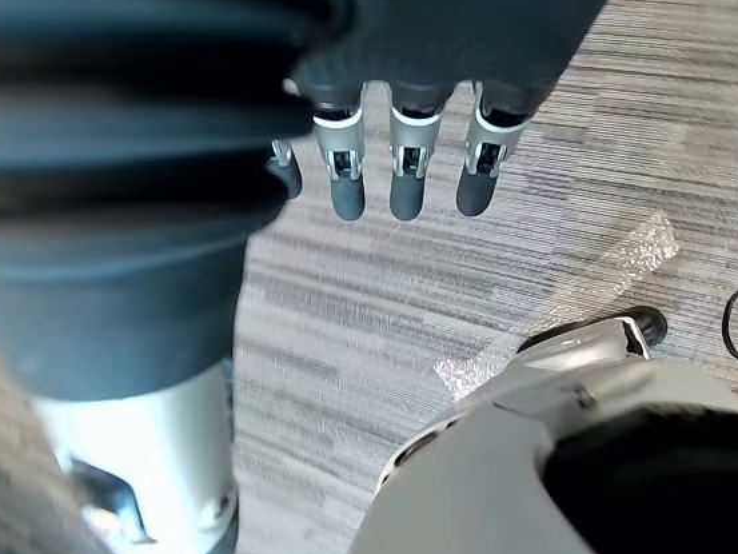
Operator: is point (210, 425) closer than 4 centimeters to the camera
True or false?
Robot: false
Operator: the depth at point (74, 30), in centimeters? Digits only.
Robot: 4.3
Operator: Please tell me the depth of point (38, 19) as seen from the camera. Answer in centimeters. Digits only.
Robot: 4.1
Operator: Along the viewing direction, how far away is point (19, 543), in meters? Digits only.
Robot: 0.886
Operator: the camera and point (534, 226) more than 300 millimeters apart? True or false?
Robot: true
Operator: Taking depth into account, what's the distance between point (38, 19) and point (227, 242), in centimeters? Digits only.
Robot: 3.1
